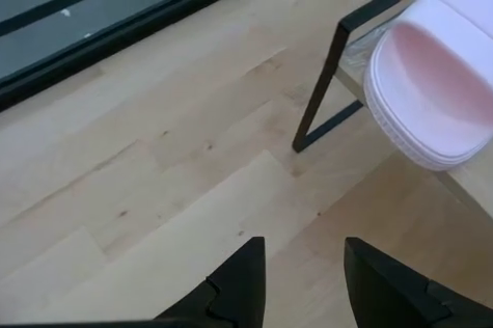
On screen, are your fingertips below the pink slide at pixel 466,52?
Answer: Yes
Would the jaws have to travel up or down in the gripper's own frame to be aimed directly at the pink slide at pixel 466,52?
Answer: Up
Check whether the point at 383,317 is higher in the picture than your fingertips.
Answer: No
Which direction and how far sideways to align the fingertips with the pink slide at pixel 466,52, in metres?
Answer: Right: 0.10 m
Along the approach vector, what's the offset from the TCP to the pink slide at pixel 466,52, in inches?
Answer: 4 in
